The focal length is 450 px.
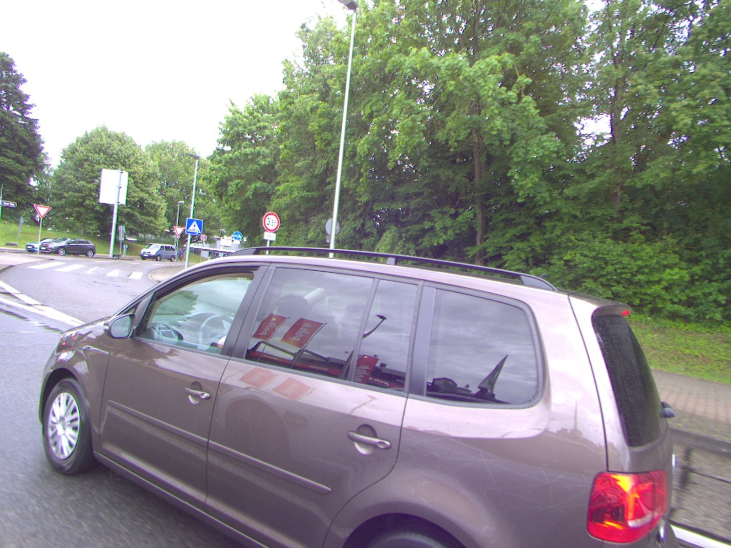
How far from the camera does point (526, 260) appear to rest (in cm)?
1683

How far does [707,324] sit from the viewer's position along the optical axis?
1269 centimetres

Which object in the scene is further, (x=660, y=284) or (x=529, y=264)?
(x=529, y=264)

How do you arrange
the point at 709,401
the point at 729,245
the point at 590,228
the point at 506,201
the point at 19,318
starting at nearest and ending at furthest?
the point at 709,401, the point at 19,318, the point at 729,245, the point at 590,228, the point at 506,201

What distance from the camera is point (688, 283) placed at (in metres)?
13.2

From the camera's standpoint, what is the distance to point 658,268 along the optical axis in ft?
43.3

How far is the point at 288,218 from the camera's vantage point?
3028 cm

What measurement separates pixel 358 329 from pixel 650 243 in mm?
14247

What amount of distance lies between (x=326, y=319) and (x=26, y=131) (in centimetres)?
6878

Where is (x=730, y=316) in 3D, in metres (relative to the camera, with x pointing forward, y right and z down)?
(12.71, 10.77, 1.21)

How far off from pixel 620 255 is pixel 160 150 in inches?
3121

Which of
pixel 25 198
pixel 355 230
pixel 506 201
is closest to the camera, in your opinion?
pixel 506 201

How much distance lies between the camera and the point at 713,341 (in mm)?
12298

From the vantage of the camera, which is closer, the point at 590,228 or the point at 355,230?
the point at 590,228

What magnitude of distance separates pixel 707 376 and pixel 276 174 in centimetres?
2793

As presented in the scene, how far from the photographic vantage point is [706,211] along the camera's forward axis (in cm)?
1423

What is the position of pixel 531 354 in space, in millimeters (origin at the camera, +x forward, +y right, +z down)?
(2789, 1052, 492)

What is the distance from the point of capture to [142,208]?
60560 millimetres

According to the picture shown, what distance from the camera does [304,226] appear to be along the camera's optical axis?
1093 inches

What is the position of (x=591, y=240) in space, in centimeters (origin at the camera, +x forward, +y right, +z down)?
(1420, 730, -103)

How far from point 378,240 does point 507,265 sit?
7791 mm

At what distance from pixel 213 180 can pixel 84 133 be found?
35.7m

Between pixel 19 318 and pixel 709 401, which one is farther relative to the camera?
pixel 19 318
